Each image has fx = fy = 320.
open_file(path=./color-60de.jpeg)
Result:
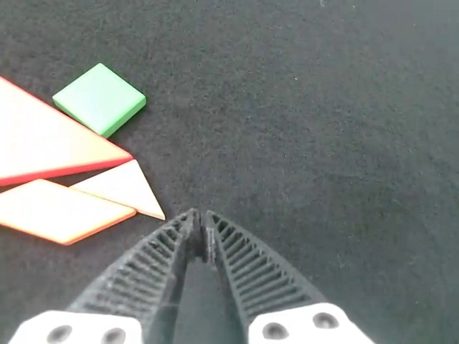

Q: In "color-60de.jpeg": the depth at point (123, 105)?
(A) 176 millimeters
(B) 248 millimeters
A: A
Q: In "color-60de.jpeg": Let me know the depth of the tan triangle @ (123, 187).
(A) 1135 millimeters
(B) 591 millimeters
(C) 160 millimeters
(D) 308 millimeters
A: C
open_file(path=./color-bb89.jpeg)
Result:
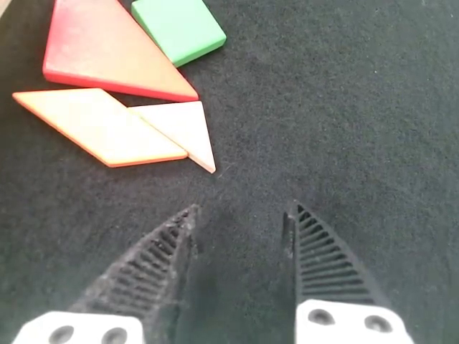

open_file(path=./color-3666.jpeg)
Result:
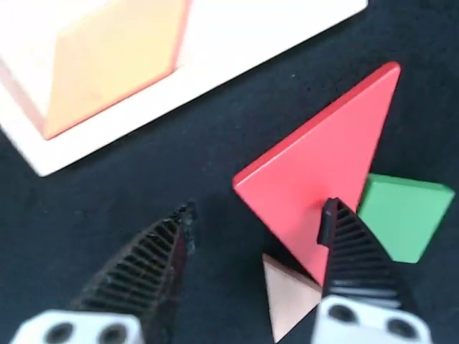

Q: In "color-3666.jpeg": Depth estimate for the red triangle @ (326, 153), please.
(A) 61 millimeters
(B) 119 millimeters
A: B
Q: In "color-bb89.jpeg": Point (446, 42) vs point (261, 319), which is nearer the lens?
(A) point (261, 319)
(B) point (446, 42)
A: A
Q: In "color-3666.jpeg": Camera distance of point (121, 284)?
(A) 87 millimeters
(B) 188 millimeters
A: A
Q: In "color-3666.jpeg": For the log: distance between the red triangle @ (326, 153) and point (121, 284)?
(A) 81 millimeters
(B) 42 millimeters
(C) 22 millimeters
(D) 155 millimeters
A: A
